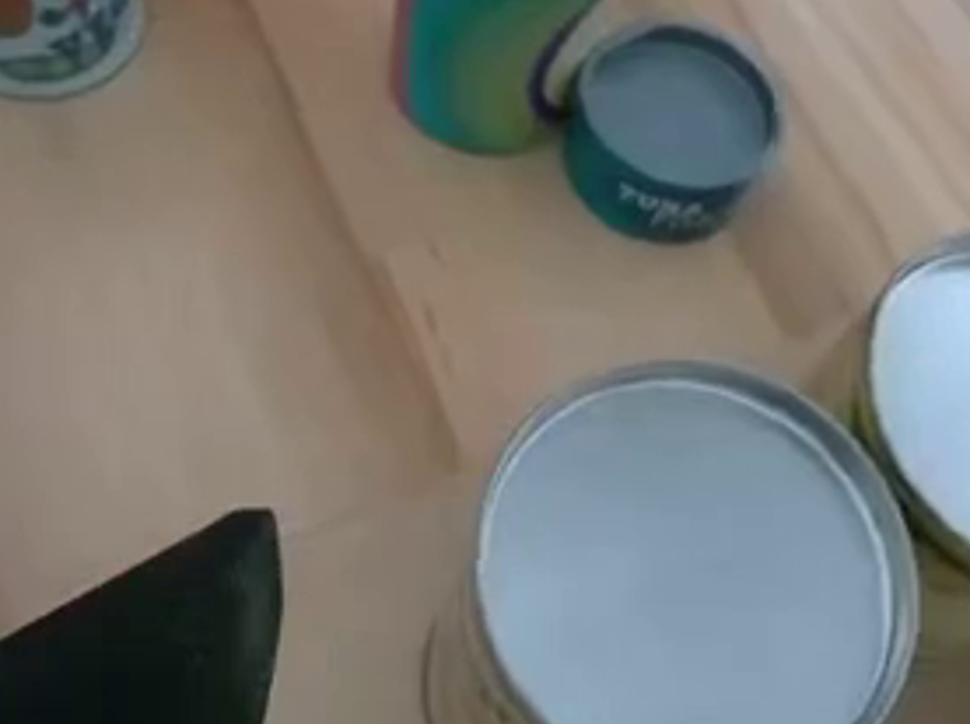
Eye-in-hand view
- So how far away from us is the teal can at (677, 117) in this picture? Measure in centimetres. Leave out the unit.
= 35.3
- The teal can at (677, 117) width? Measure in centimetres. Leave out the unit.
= 6.6
